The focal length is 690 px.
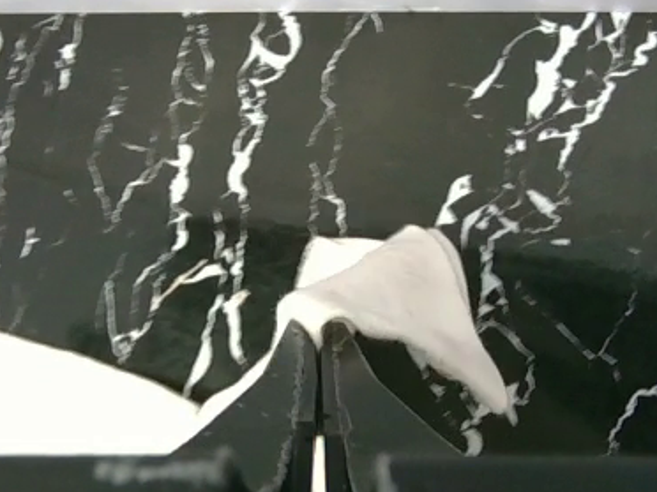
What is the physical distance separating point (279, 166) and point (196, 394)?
0.361ft

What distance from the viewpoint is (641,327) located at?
0.792ft

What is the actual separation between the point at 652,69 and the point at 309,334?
0.619 ft

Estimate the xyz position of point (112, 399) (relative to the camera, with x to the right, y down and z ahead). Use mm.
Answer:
(-105, 74, 333)

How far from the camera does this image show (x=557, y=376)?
0.25 meters

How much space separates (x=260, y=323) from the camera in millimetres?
306

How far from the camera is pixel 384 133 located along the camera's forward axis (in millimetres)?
295

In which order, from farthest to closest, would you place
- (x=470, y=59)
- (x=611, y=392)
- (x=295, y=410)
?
(x=470, y=59) > (x=611, y=392) > (x=295, y=410)

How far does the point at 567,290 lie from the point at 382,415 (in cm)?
18.0

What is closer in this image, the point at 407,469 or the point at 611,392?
the point at 407,469

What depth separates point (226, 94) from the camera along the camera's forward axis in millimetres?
333

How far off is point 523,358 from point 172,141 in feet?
0.64

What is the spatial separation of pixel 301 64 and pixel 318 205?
0.224ft

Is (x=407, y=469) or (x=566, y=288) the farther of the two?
(x=566, y=288)

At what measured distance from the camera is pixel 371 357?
0.28 metres

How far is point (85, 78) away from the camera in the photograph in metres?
0.38

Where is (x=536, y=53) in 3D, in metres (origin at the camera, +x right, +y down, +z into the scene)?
(0.082, -0.076, 0.272)

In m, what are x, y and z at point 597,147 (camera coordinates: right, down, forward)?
(0.100, -0.037, 0.257)

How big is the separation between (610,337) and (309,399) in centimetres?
17.9

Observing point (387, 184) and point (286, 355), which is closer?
point (286, 355)

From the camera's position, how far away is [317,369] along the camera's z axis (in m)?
0.12

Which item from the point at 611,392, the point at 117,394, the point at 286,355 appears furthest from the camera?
the point at 117,394

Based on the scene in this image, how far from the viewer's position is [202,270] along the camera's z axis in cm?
32.3
